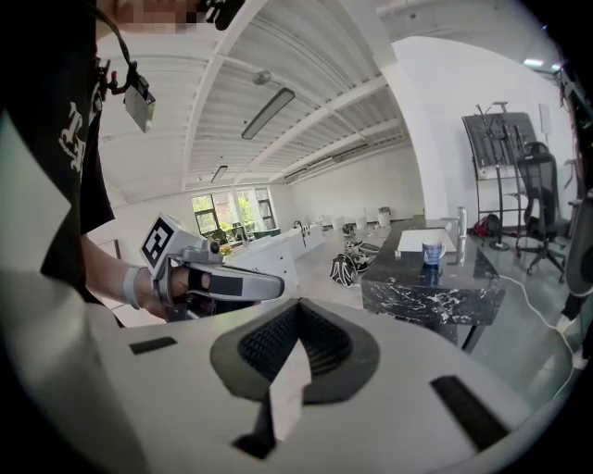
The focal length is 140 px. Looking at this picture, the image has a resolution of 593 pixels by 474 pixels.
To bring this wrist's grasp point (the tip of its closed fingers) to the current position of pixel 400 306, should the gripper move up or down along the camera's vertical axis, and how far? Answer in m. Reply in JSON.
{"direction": "down", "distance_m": 0.214}

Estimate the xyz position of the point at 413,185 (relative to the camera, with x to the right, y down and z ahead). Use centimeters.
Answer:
(379.8, -154.7, 371.8)

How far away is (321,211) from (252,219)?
304.1 cm

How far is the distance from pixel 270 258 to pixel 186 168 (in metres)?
2.904

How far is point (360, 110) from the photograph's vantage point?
7.229ft

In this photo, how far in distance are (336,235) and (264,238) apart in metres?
2.973

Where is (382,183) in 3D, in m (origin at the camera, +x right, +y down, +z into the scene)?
(2.973, -1.734, 4.396)

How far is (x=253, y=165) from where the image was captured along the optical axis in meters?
3.834

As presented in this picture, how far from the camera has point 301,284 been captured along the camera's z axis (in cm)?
214.5

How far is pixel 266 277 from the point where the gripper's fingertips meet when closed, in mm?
50

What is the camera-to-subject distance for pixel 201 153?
246.3cm

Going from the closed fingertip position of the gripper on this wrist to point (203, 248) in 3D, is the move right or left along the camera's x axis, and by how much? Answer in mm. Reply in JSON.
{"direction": "left", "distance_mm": 136}

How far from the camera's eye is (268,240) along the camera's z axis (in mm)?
2062

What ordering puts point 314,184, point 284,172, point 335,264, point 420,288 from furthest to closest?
point 314,184, point 284,172, point 335,264, point 420,288

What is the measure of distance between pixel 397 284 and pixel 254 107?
8.904 feet

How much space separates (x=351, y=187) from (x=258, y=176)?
370.8 centimetres

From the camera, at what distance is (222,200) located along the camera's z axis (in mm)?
5026

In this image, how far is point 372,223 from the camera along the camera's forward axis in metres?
4.938

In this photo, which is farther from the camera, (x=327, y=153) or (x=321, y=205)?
(x=321, y=205)

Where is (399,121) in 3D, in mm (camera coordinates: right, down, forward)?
(2388, -2618, 2337)

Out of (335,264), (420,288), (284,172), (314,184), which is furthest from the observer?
(314,184)

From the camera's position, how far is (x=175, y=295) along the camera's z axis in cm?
14.2

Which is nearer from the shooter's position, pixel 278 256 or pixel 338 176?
pixel 278 256

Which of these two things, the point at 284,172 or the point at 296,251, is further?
the point at 284,172

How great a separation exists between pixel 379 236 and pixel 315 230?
178.3 cm

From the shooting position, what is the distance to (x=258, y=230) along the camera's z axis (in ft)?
18.597

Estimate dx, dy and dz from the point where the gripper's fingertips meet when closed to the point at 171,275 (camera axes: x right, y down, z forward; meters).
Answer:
(-0.161, 0.004, 0.037)
